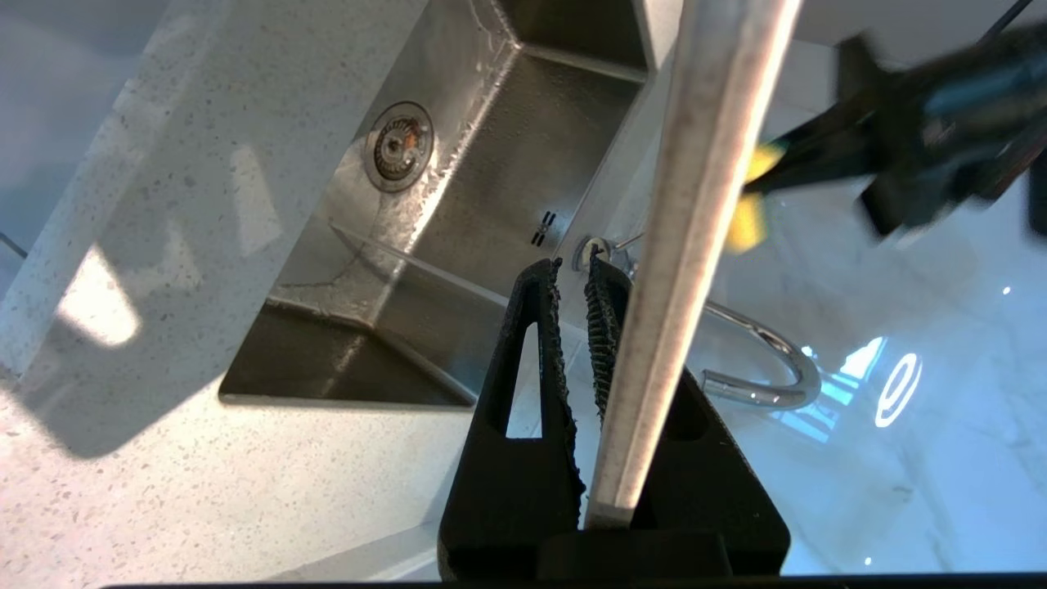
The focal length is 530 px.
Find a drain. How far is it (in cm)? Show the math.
Location: (397, 150)
Edges: (378, 187), (419, 106)
Size in pixels = √((419 - 378)² + (187 - 106)²) = 91 px
Actual size ≈ 11.2 cm
Depth = focal length × actual size / size in pixels = 530 × 11.2 / 91 = 65.2 cm
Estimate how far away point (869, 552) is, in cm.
59.6
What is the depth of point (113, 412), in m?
0.26
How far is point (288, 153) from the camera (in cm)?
27.1
